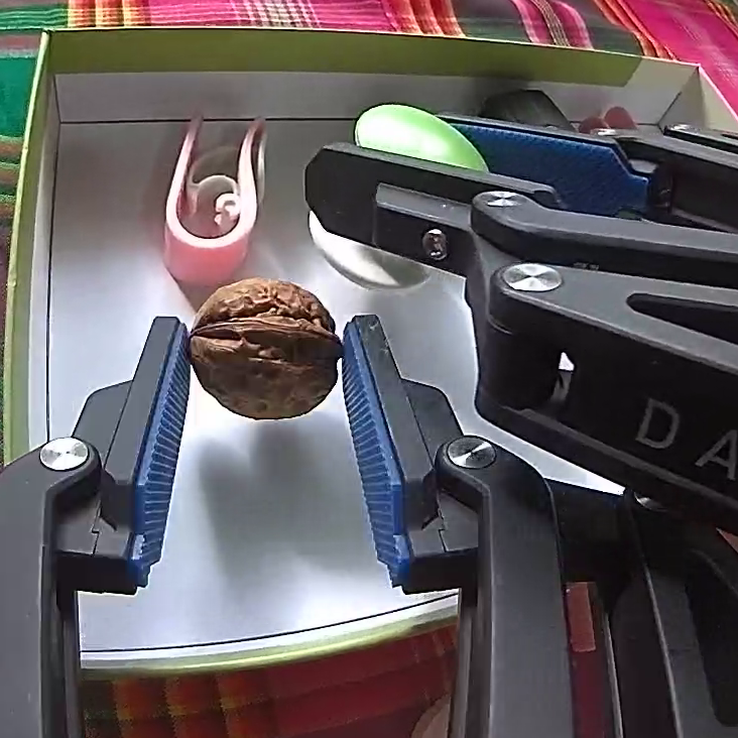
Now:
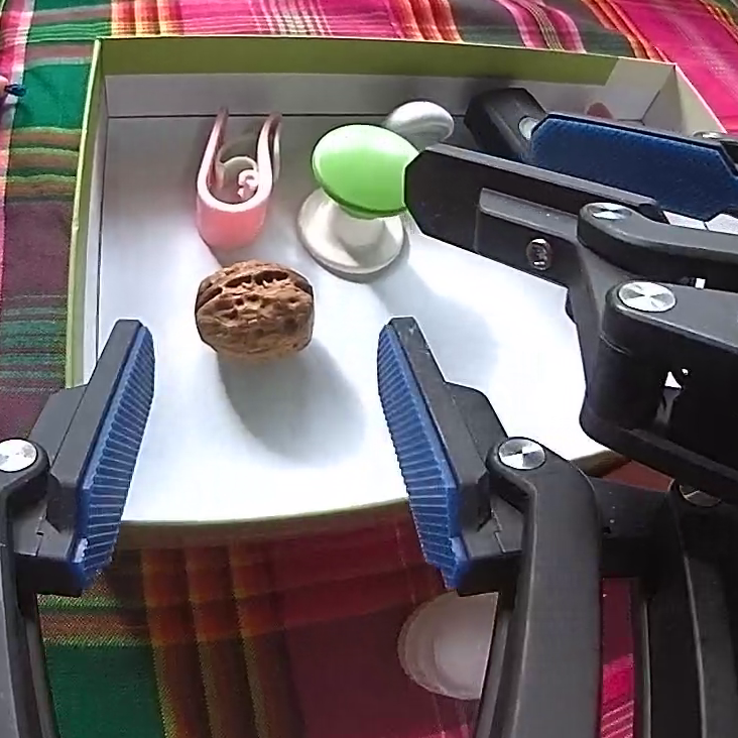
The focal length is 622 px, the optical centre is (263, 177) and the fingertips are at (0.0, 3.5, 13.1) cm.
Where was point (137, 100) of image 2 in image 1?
[94, 102]
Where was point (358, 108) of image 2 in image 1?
[350, 111]
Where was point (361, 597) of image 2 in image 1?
[368, 704]
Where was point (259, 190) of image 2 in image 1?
[241, 218]
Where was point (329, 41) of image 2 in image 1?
[316, 34]
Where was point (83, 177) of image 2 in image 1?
[24, 198]
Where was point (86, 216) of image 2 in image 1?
[29, 246]
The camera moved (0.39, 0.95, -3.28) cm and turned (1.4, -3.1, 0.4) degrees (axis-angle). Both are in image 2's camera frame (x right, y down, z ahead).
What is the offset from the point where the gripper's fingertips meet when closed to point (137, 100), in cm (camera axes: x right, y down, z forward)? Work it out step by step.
Same point in image 1: (94, 102)
Lens distortion: small
Without the rotation = (94, 102) rotated by (-1.4, 3.1, -0.4) degrees = (130, 119)
Parallax in y = 119 - 100 = 19 px
Pixels from centre = 119 - 177 = -58 px
Depth = (focal length × move down - pixels from centre × move ahead) / parallax = (622 × 0.95 - (-58) × (-3.28)) / 19 = (590.9 - 190.24) / 19 = 400.66 / 19 = 21.1 cm
Right of the camera ≈ -4.4 cm
Down from the camera ≈ -2.7 cm
From the fingertips = (right, down, depth) - fingertips = (-4.4, -2.7, 21.1) - (0.0, 3.5, 13.1) = (-4.4, -6.2, 8.0) cm
Would the fingertips close on that exact spot? no
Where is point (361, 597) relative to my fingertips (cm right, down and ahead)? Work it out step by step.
Same point in image 1: (368, 704)
Lens distortion: too large to triangulate
Depth by eye ≈ 12.2 cm
Right of the camera ≈ 2.3 cm
Down from the camera ≈ 10.0 cm
From the fingertips = (right, down, depth) - fingertips = (2.3, 10.0, 12.2) - (0.0, 3.5, 13.1) = (2.3, 6.5, -0.9) cm
Would the fingertips close on that exact spot? no
